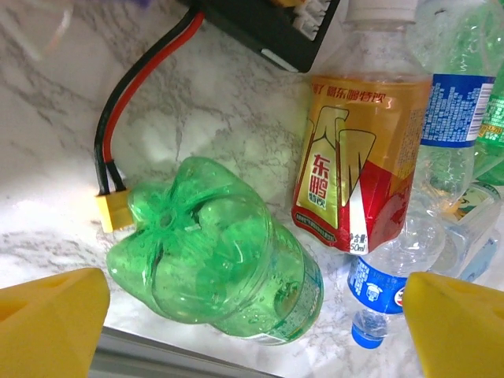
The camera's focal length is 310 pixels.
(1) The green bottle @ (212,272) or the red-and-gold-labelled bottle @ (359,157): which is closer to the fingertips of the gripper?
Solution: The green bottle.
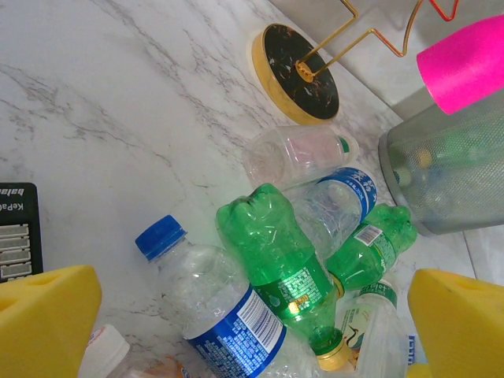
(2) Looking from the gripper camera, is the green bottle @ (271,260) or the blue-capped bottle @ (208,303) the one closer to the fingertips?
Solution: The blue-capped bottle.
